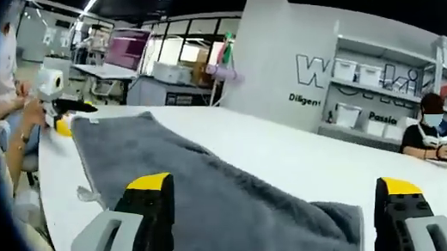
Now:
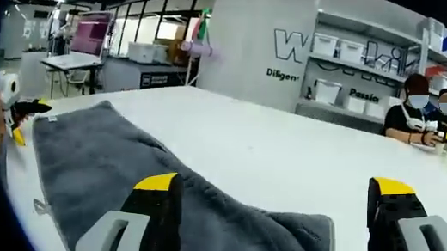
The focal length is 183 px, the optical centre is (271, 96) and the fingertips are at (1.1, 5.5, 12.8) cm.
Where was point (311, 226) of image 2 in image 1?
[345, 209]
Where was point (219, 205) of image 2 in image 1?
[270, 196]
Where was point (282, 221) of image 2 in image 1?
[322, 206]
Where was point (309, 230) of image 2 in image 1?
[343, 212]
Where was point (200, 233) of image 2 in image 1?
[254, 218]
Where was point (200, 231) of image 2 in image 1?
[254, 217]
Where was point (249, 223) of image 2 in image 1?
[295, 209]
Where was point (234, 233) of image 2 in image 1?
[282, 217]
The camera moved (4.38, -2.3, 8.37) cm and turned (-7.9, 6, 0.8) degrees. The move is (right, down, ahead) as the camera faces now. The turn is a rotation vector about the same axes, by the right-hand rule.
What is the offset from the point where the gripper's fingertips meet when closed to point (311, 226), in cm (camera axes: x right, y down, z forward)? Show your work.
Same point in image 1: (345, 209)
Lens distortion: significant, but it mostly cancels in the depth
Corrected for the turn = (345, 209) rotated by (7.9, -6, -0.8) degrees = (321, 173)
Disparity in y = 173 - 226 = -53 px
Pixels from centre = 173 - 96 = 77 px
Depth = (focal length * move down - pixels from centre * move ahead) / disparity = (183 * (-2.3) - 77 * 8.37) / (-53) = (-420.9 - 644.49) / (-53) = -1065.39 / (-53) = 20.1 cm
Right of the camera: about 5.5 cm
Down from the camera: about 17.9 cm
From the fingertips = (right, down, depth) - fingertips = (5.5, 17.9, 20.1) - (1.1, 5.5, 12.8) = (4.4, 12.4, 7.3) cm
Is that point where the fingertips would close? no
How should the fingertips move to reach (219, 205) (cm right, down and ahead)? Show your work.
Same point in image 1: (270, 196)
Lens distortion: too large to triangulate
Estimated depth: about 22.5 cm
Right of the camera: about -7.6 cm
Down from the camera: about 15.9 cm
From the fingertips = (right, down, depth) - fingertips = (-7.6, 15.9, 22.5) - (1.1, 5.5, 12.8) = (-8.7, 10.4, 9.7) cm
Is that point where the fingertips would close? no
